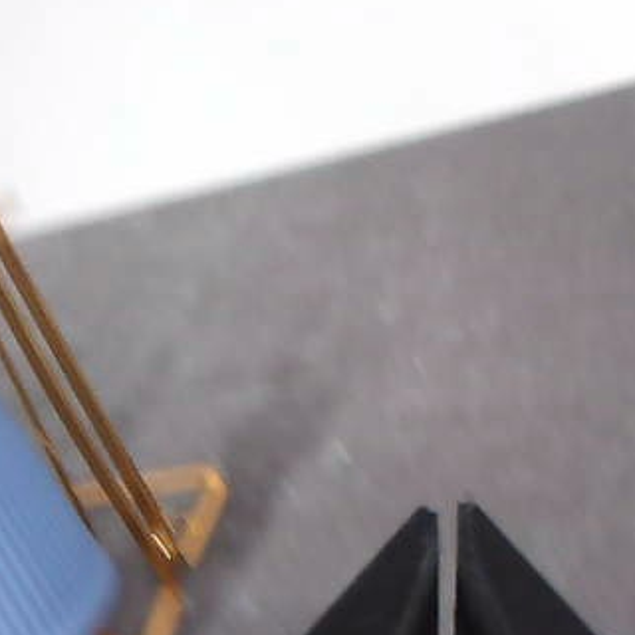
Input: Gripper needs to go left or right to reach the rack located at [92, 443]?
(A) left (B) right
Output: A
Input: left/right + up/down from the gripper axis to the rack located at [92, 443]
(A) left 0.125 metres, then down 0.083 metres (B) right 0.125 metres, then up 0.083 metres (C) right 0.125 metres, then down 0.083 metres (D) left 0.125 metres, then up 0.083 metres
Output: A
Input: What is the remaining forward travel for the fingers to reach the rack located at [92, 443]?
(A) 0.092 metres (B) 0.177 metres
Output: B
